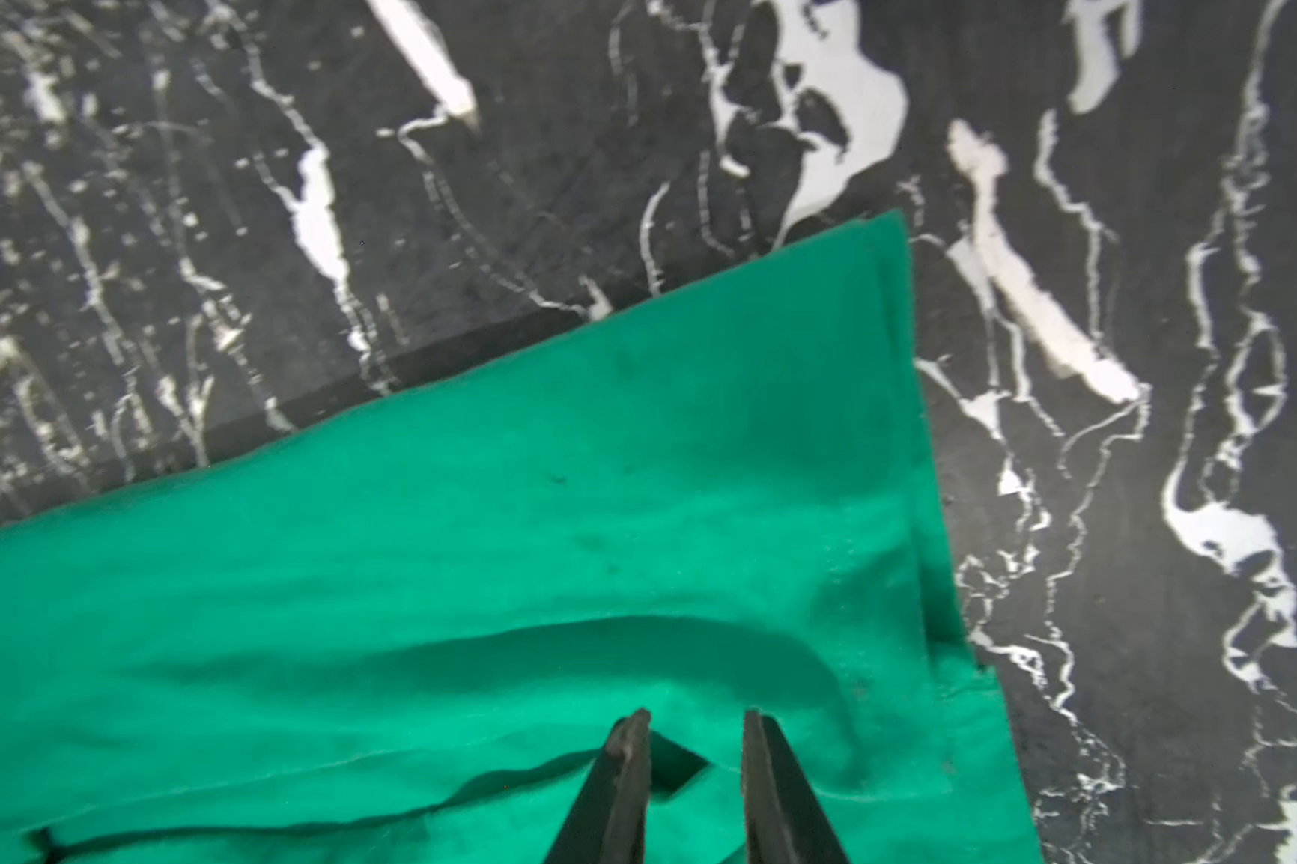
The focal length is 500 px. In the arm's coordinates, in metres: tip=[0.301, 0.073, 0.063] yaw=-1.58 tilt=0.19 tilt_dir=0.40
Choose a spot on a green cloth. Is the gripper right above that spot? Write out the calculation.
Green cloth: at (332, 644)
Going straight down, the gripper lands at: (714, 591)
Offset right in the picture ≈ -0.118 m
Offset up in the picture ≈ -0.022 m
Picture right, in the arm's axes = (cos(yaw), sin(yaw)) = (cos(-1.58), sin(-1.58)) = (-0.009, -1.000)
Picture up, in the arm's axes = (-sin(yaw), cos(yaw)) = (1.000, -0.009)
Move = offset right × picture right + offset up × picture up = -0.118 × (-0.009, -1.000) + (-0.022) × (1.000, -0.009) = (-0.021, 0.118) m
New position = tip + move = (0.301, 0.073) + (-0.021, 0.118) = (0.280, 0.191) m
Length of the move = √((-0.021)² + 0.118²) = 0.120 m
Lined up (within 0.02 m)? 0.120 ≥ 0.02, so no
